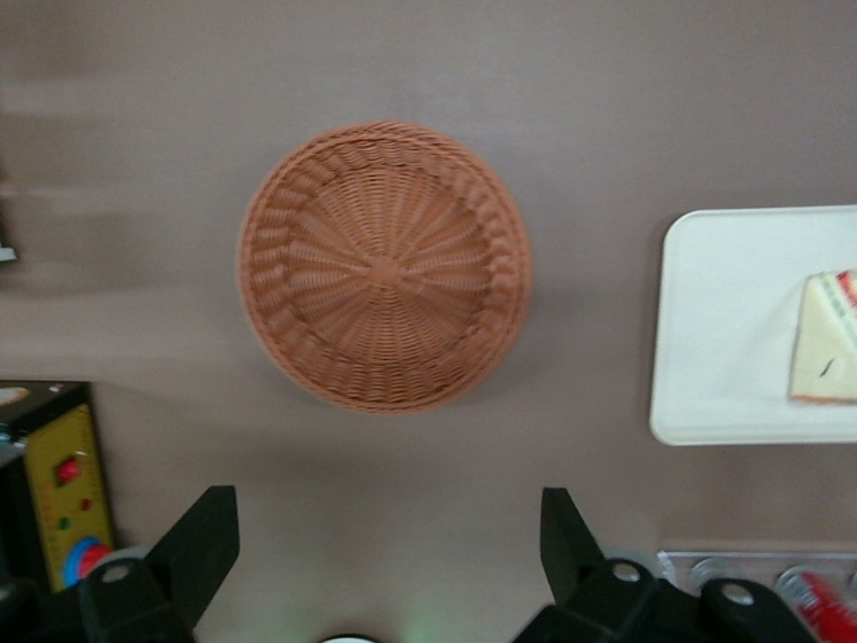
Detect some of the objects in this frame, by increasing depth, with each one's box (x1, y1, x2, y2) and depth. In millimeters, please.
- white rectangular tray: [651, 205, 857, 445], 556 mm
- round wicker basket: [238, 122, 532, 414], 557 mm
- black and yellow device: [0, 380, 115, 592], 562 mm
- red can: [777, 567, 857, 643], 618 mm

